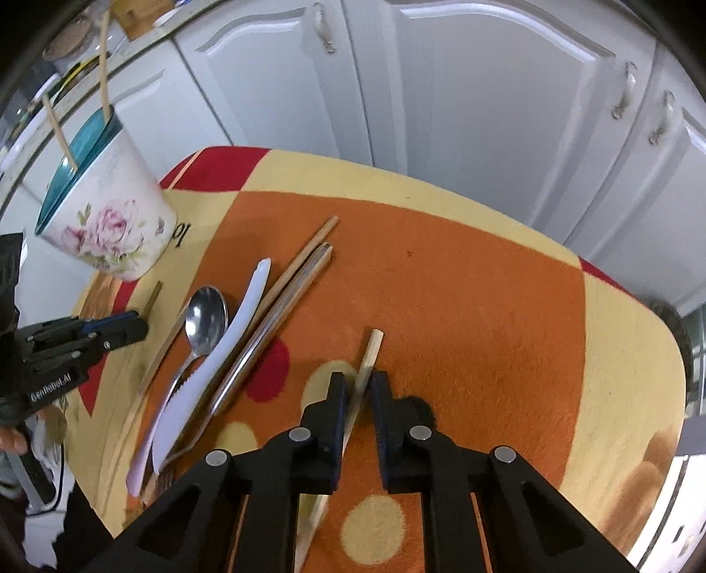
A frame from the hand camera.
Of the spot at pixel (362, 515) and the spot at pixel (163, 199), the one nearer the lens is the spot at pixel (362, 515).
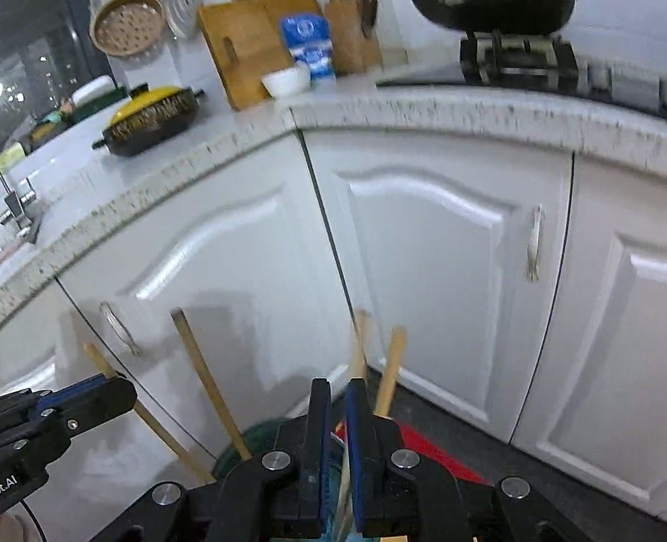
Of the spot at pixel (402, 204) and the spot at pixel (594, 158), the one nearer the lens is the spot at pixel (594, 158).
